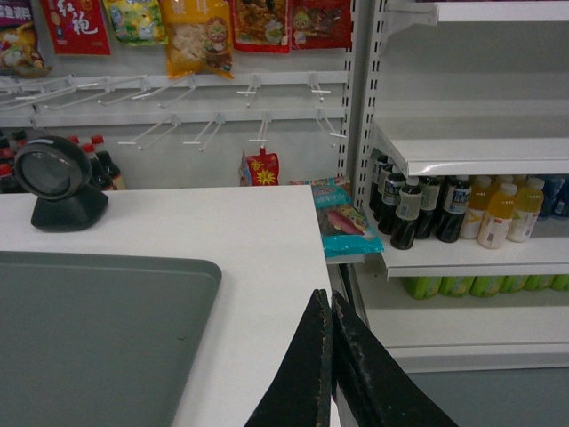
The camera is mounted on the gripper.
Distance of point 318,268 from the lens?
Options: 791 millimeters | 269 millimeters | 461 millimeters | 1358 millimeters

461 millimeters

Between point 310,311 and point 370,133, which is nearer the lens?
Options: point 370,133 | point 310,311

point 310,311

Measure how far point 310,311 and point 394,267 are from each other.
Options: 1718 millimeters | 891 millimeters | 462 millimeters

891 millimeters

